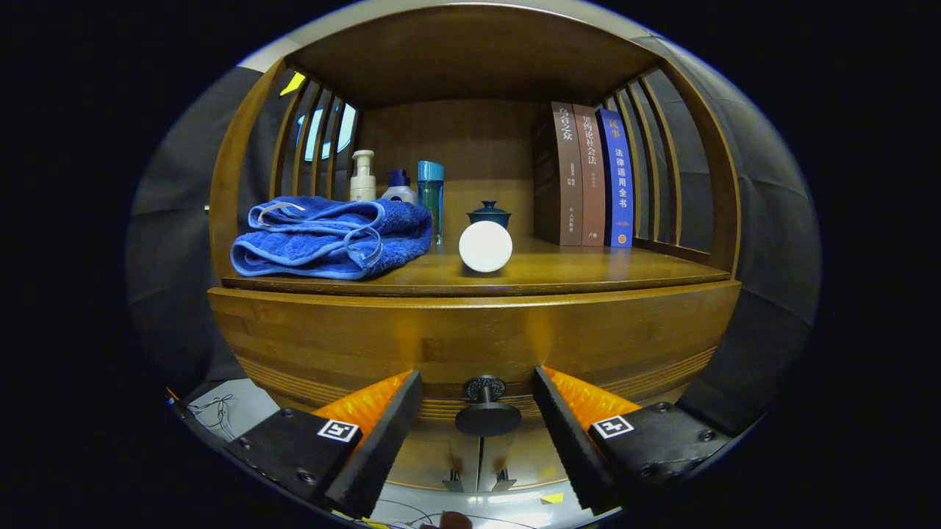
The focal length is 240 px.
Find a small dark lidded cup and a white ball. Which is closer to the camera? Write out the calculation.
Small dark lidded cup: pixel (489, 214), depth ≈ 35.6 cm
White ball: pixel (485, 247), depth ≈ 15.8 cm
Comparison: 15.8 < 35.6
Answer: white ball
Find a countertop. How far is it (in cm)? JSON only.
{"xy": [588, 268], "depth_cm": 18.0}
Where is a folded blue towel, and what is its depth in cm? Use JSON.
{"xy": [331, 239], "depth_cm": 15.0}
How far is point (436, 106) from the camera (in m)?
0.391
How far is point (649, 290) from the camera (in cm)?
13.3
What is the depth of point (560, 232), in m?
0.324
